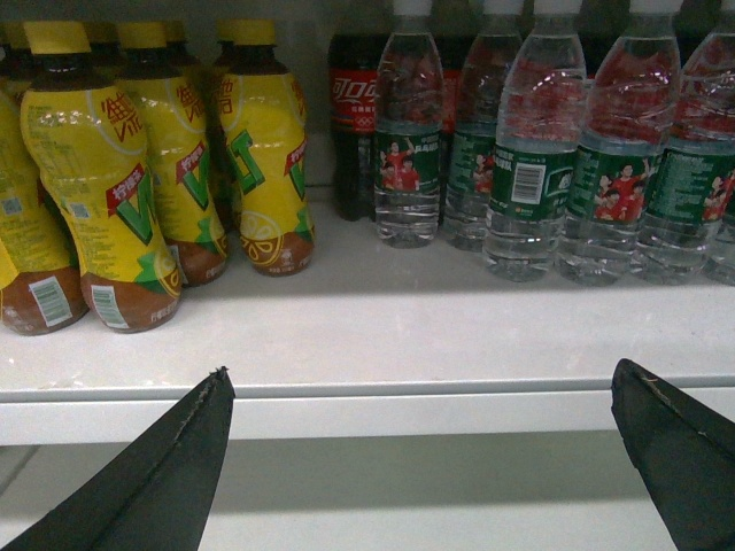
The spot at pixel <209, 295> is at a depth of 39 cm.
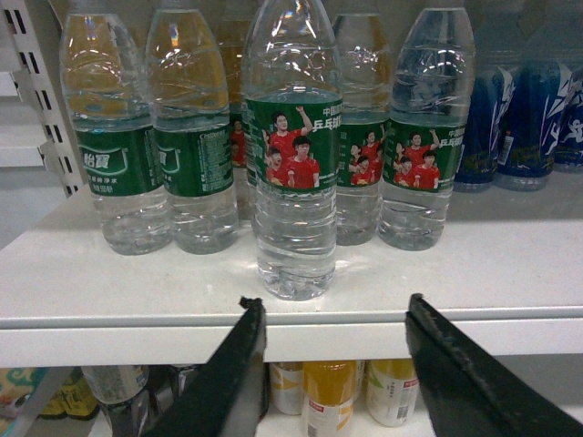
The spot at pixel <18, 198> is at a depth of 58 cm.
